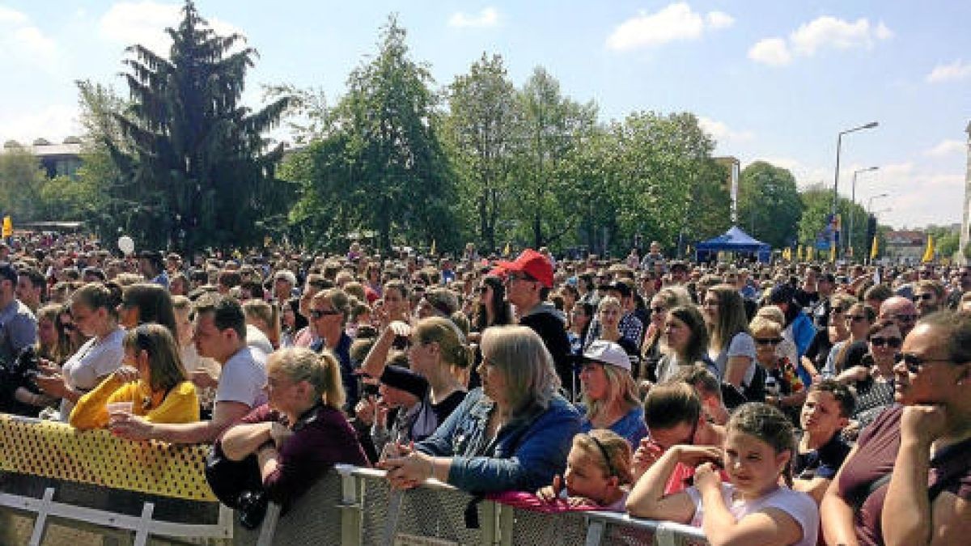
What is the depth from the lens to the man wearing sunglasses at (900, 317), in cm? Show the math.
Opposite edges: (882, 302), (914, 324)
Physical size across the line of sight ≈ 27.0 cm
Size in pixels = √((914 − 882)² + (324 − 302)²) = 39 px
Focal length ≈ 910 px
Distance = focal length × physical size / size in pixels = 910 × 27.0 / 39 = 630.0 cm
